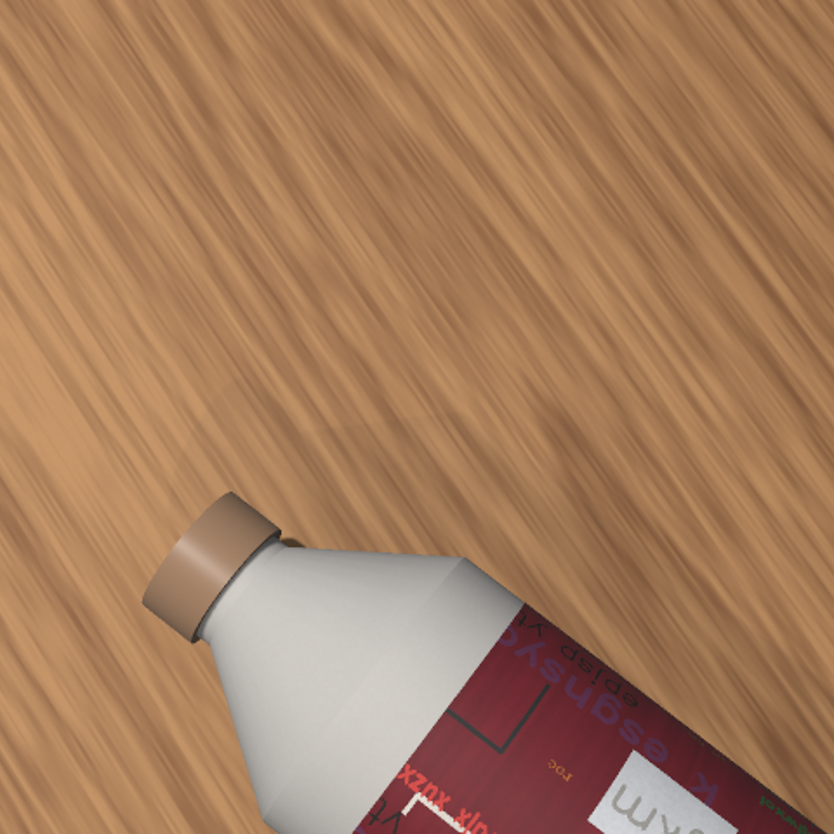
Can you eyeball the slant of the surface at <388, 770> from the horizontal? 19 deg
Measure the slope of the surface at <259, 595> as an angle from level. 34 deg
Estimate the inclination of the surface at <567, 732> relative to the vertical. 61 deg
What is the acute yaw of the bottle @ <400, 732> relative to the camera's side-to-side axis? 38 deg
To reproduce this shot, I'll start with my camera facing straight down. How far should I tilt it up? 12 deg
